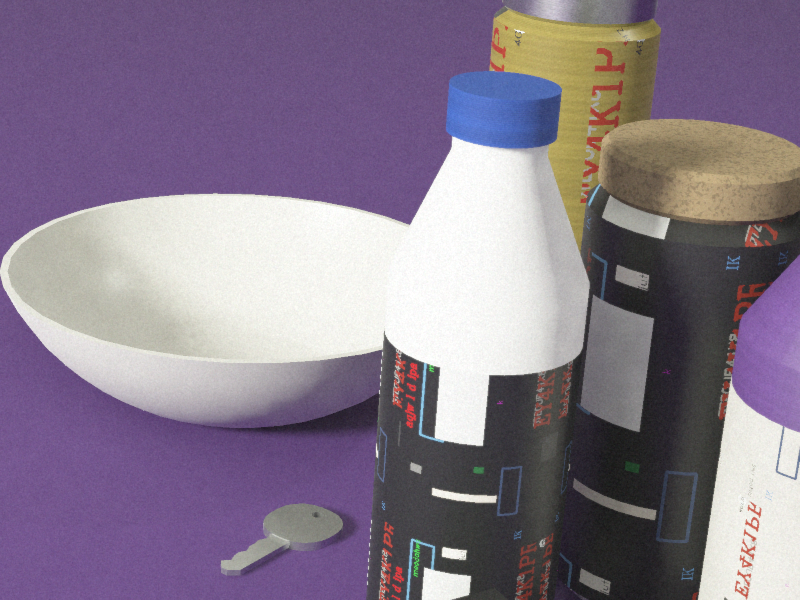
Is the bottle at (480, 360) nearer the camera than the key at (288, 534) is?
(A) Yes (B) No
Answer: A
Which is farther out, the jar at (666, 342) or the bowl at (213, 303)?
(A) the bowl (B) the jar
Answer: A
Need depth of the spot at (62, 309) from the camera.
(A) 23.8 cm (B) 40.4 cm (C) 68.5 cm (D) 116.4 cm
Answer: C
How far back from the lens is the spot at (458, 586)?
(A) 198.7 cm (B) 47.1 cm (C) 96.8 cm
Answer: B
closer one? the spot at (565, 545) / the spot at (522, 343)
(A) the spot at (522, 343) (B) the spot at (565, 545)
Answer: A
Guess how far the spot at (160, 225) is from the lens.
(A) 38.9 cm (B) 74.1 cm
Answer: B
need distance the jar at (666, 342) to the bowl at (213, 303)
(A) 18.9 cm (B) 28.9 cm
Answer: B
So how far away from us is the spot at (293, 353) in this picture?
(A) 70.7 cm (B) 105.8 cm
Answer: A
